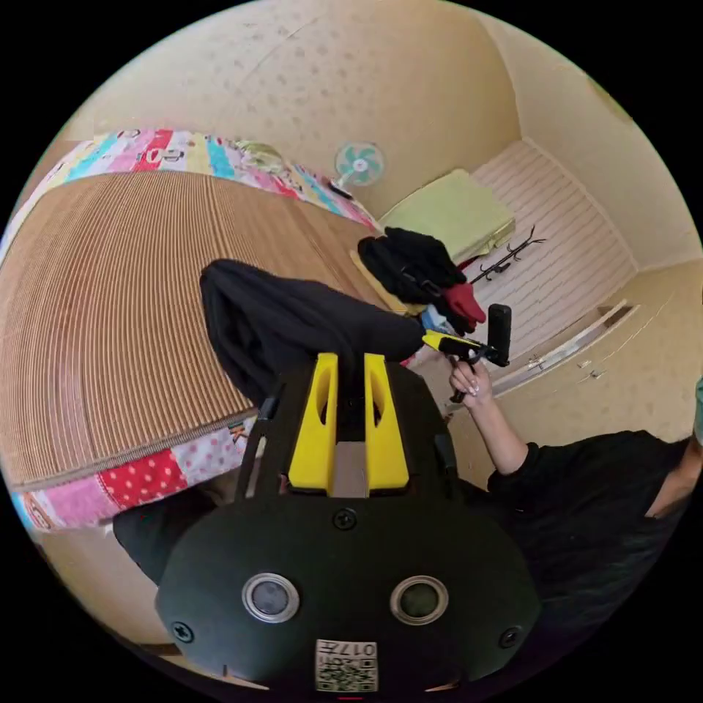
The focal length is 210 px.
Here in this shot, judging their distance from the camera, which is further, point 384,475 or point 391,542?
point 384,475

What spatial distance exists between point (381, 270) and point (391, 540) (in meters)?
0.89

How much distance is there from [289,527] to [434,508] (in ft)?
0.14

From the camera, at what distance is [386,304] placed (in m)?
0.78

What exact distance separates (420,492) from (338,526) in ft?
0.10

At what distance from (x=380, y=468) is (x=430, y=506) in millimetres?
22

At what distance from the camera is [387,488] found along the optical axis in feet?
0.20

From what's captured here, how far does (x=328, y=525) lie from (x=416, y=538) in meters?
0.02

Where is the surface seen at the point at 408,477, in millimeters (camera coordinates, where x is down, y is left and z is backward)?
(40, -18, -62)

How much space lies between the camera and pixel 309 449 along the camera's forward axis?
0.07 m

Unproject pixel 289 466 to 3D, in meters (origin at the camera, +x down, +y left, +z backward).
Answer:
(0.038, 0.023, -0.064)

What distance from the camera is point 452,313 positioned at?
88.8cm

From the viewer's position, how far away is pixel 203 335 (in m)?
0.29

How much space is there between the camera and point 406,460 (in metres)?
0.07

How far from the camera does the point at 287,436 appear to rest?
0.242ft

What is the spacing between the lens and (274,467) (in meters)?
0.06

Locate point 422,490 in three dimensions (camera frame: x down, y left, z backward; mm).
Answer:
(44, -22, -58)

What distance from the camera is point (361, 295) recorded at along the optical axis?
2.367 feet

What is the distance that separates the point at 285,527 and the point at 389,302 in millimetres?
841
